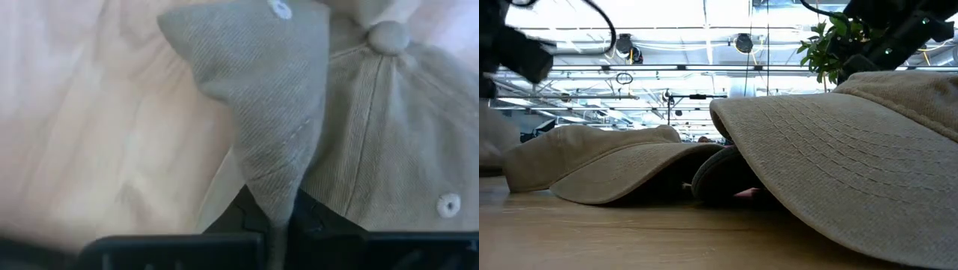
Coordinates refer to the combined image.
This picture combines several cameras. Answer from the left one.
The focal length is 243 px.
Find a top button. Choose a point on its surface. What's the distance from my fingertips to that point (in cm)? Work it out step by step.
Where the fingertips would meet: at (264, 179), depth ≈ 11.0 cm
Top button: at (389, 36), depth ≈ 13.8 cm
Ahead = object depth - fingertip depth = 13.8 - 11.0 = 2.8 cm
Right of the fingertips ≈ 7.5 cm
Down from the fingertips ≈ -7.7 cm
Total distance = √(ahead² + right² + down²) = √(2.8² + 7.5² + (-7.7)²) = 11.1 cm
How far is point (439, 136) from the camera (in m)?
0.143
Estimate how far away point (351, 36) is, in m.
0.143
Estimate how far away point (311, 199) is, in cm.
7.7
